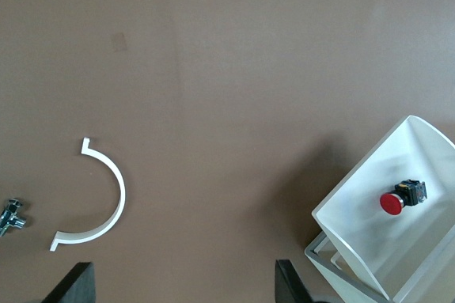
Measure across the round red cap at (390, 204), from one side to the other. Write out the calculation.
Physical size ≈ 3.3 cm
Edges: (387, 211), (395, 194)
Apparent size = sqrt((395 - 387)^2 + (211 - 194)^2) = 19 px
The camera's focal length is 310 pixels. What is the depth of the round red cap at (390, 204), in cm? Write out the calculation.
Depth = focal length * physical size / apparent size = 310 * 3.3 / 19 = 53.8 cm
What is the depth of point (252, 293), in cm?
65.3
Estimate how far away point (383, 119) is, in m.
0.70
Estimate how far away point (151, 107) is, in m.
0.54
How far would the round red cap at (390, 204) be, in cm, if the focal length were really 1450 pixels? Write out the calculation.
Depth = focal length * physical size / apparent size = 1450 * 3.3 / 19 = 251.8 cm
